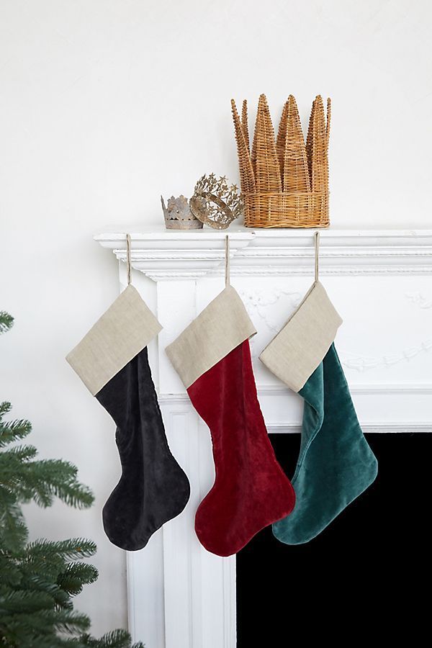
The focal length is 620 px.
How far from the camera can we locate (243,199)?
1190 mm

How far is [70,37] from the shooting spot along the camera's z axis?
4.27ft

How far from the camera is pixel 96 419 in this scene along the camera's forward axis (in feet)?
4.64

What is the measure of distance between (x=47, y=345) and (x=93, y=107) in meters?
0.53

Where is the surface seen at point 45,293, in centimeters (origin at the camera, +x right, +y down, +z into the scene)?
(-38, -7, 138)

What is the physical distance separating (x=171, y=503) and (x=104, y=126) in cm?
80

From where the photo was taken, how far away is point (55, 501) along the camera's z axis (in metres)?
1.44

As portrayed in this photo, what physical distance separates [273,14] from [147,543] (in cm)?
115

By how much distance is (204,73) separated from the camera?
1301 millimetres

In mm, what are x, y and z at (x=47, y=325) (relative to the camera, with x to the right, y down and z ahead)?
(-380, 4, 1393)

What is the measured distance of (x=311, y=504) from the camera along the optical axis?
1.25 metres

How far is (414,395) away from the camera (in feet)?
4.17

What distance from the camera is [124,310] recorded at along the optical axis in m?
1.14

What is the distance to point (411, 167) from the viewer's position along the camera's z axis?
1.33m

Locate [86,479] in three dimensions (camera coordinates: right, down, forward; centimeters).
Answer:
(-30, 36, 143)

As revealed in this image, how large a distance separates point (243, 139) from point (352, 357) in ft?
1.59

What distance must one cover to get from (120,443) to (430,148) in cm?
89

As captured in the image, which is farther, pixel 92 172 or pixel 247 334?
pixel 92 172

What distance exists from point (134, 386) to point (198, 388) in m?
0.12
